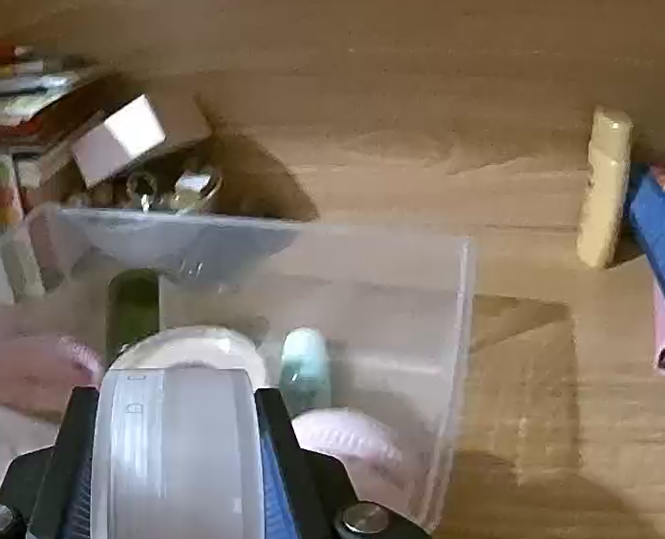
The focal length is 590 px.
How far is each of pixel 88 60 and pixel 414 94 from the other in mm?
244

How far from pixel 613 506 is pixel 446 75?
277mm

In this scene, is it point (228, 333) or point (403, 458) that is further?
point (228, 333)

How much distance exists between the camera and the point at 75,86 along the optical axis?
0.36 m

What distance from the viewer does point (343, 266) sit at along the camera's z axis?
1.019 feet

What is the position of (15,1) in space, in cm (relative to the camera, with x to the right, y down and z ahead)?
(-23.7, -21.6, 38.1)

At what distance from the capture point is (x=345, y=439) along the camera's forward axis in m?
0.20

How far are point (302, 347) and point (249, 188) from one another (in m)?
0.18

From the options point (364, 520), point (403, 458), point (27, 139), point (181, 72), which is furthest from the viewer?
point (181, 72)

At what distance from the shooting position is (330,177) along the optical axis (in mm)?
431

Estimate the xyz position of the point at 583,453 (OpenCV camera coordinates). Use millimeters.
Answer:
(126, 86, 258)

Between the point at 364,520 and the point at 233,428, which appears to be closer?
the point at 364,520

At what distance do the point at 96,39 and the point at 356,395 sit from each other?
31.6 centimetres

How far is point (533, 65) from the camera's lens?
36.2 cm

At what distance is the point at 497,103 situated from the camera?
381 mm

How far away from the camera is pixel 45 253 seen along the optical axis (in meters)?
0.34

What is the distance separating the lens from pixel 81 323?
35.5 cm

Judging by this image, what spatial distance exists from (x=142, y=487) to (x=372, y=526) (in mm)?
39

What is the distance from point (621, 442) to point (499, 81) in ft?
0.77

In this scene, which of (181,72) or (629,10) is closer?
(629,10)

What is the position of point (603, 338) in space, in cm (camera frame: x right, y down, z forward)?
(16.3, 3.9, 32.3)

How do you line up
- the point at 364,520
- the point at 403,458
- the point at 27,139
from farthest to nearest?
the point at 27,139
the point at 403,458
the point at 364,520

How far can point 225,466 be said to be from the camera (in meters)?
0.10
